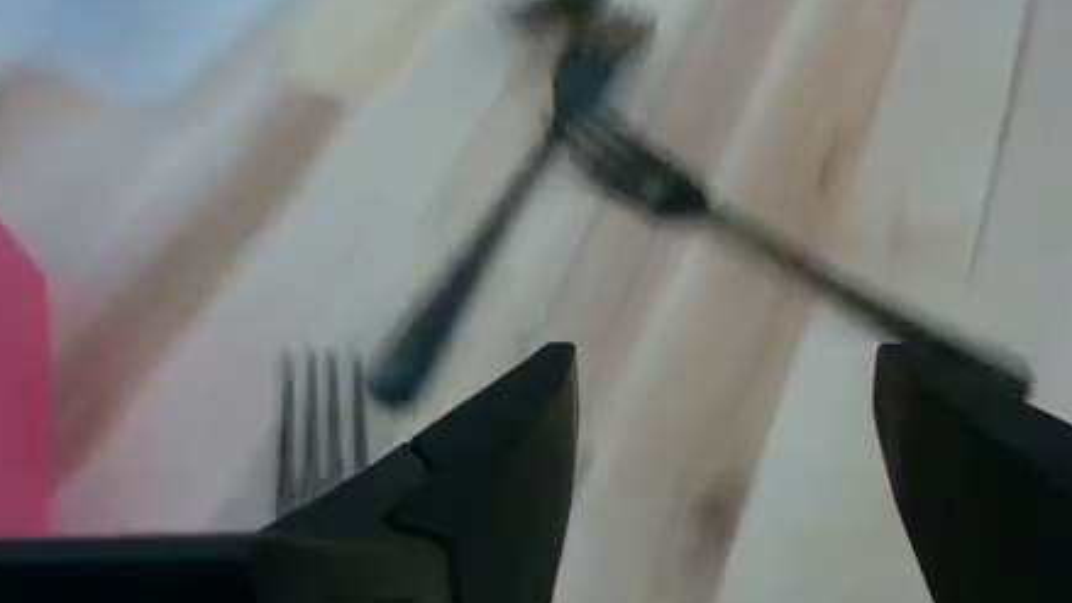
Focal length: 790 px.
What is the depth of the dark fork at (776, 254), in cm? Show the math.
True size ≈ 14.2 cm
Edges: (571, 129), (936, 351)
Size in pixels = √((936 − 571)² + (351 − 129)²) = 427 px
Depth = focal length × true size ÷ size in pixels = 790 × 14.2 ÷ 427 = 26.3 cm
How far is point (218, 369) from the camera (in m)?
0.234
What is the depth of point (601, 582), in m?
0.205
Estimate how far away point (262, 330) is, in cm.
24.1
